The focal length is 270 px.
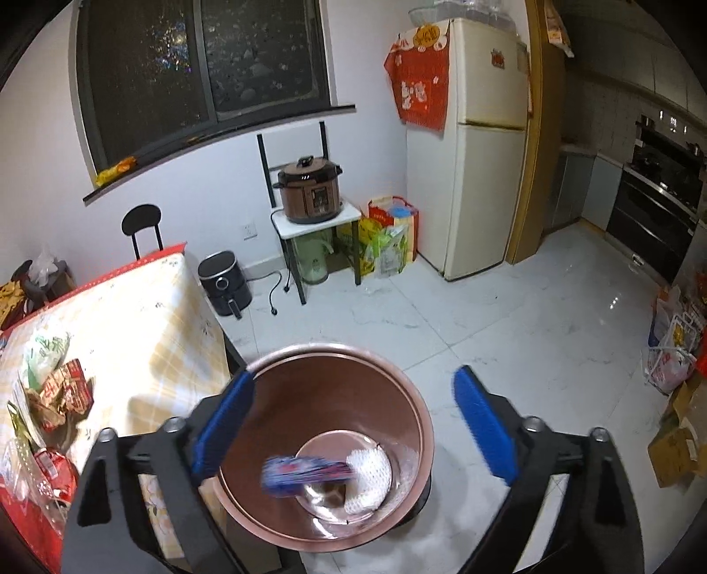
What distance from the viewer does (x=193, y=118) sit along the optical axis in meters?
1.028

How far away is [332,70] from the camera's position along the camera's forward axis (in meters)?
1.084

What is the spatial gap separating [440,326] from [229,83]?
168.3 centimetres

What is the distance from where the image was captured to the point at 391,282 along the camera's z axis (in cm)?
150.2

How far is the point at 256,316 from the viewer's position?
1395 mm

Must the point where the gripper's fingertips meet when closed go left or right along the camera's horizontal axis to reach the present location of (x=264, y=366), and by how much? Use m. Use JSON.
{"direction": "left", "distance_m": 0.115}

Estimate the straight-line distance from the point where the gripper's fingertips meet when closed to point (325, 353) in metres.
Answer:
0.222

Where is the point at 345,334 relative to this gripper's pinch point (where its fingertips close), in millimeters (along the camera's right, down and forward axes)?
(-29, 151, 1137)

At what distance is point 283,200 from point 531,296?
1.418 m

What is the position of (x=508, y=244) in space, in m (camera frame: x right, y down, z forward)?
(0.974, -0.306, 1.475)

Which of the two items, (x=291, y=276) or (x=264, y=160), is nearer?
(x=264, y=160)

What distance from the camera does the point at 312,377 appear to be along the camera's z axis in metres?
0.359

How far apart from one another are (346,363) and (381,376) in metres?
0.048

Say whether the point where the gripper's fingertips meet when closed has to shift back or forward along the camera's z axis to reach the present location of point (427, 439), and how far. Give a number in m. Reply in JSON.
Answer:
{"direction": "forward", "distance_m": 0.115}

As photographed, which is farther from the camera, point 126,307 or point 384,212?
point 384,212

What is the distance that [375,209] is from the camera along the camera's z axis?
1.573m

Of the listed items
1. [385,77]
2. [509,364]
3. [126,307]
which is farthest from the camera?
[385,77]

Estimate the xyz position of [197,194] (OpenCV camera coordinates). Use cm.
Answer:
(-81.1, -52.2, 120.0)

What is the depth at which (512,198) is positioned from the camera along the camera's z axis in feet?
4.030

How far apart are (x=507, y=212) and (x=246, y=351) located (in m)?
1.549

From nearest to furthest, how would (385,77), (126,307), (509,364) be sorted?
(126,307), (509,364), (385,77)

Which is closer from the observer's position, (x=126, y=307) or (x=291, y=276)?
(x=126, y=307)

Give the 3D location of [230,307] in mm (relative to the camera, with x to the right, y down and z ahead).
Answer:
(-644, 70, 1350)

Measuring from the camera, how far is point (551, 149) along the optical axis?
106.1 centimetres

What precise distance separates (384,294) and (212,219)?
1.034 metres

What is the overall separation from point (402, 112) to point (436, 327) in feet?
3.735

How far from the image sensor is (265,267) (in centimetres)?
163.0
